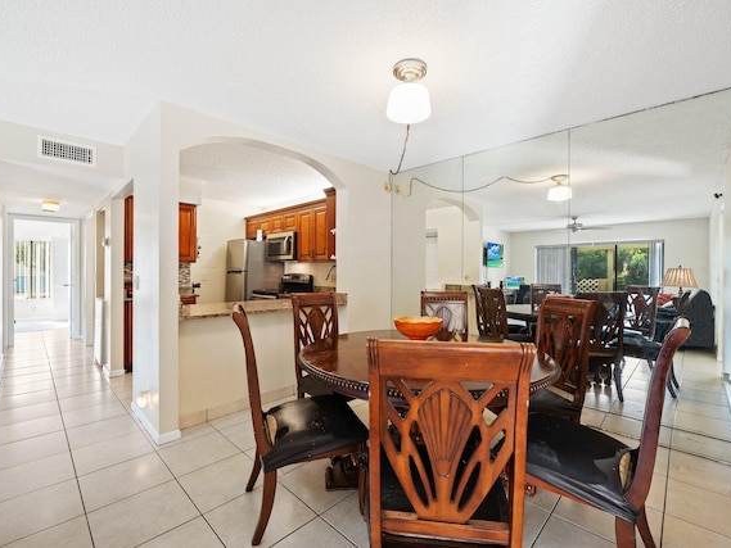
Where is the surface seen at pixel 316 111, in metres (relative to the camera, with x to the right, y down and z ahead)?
(-0.36, -1.18, 2.47)

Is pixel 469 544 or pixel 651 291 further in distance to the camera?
pixel 651 291

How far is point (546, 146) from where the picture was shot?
295cm

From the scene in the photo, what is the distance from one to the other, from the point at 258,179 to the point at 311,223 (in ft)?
2.94

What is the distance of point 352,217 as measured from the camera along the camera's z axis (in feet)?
11.7

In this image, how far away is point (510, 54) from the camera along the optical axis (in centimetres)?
182

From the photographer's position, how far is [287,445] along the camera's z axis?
1448 millimetres

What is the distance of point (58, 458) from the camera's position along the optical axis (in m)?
2.08

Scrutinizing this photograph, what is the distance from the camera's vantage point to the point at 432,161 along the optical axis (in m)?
3.68

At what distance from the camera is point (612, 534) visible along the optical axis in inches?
62.6

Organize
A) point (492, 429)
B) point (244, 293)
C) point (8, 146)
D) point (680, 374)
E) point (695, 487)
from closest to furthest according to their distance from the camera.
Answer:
point (492, 429) < point (695, 487) < point (8, 146) < point (680, 374) < point (244, 293)

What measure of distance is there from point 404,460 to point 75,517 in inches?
67.8

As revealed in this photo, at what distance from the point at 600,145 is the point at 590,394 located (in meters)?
2.15

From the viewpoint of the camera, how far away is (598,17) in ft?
5.11

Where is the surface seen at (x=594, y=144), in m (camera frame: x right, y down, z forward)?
(1.77, -1.01, 2.70)

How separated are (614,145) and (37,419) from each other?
491 centimetres

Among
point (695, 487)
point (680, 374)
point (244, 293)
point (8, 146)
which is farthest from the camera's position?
point (244, 293)

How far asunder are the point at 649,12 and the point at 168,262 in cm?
290

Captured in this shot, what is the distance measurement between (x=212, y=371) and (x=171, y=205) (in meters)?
1.31

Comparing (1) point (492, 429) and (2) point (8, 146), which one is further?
(2) point (8, 146)

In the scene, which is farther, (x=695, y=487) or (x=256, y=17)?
(x=695, y=487)

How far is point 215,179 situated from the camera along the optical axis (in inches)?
170

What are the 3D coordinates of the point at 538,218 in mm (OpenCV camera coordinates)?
(1626, -522, 3264)
